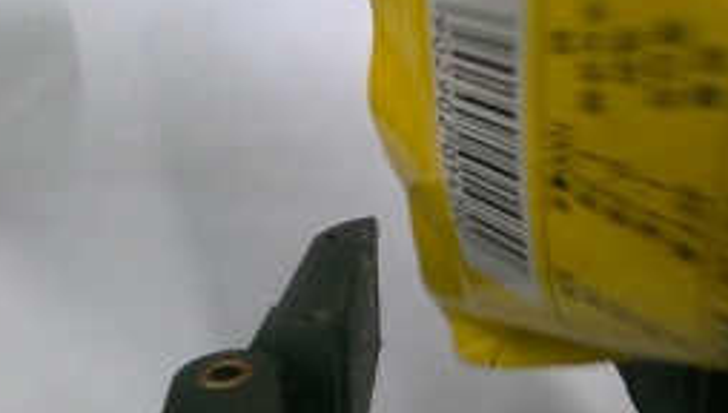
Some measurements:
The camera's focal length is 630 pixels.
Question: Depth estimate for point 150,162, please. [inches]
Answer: 9.1 in from the camera.

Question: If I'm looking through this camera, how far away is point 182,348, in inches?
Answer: The camera is 7.1 in from point 182,348.

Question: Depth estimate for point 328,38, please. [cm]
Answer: 27.1 cm from the camera.

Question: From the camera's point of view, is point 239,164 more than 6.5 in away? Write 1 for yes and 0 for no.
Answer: 1

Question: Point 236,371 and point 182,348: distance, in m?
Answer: Roughly 0.116 m.

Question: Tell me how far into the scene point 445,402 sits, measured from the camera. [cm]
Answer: About 16.0 cm from the camera.

